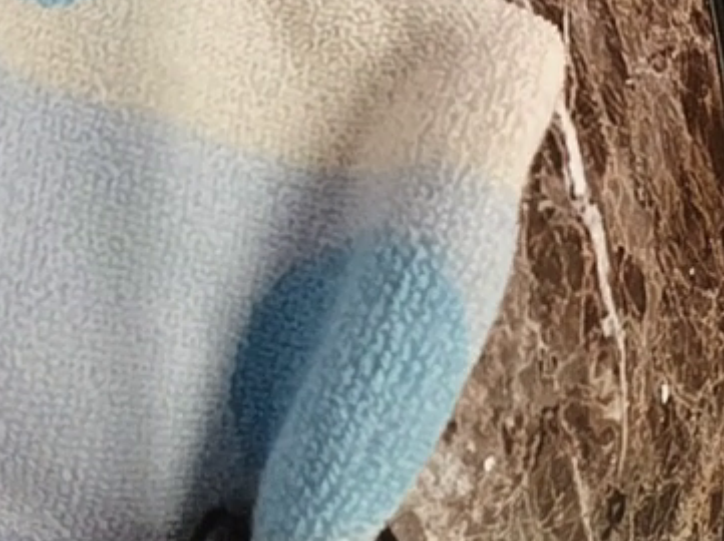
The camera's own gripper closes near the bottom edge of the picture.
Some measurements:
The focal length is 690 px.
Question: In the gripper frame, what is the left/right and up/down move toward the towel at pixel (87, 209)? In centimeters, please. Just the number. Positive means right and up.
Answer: (-2.7, 4.8)

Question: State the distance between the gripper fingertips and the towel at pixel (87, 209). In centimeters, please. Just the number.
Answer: 5.6

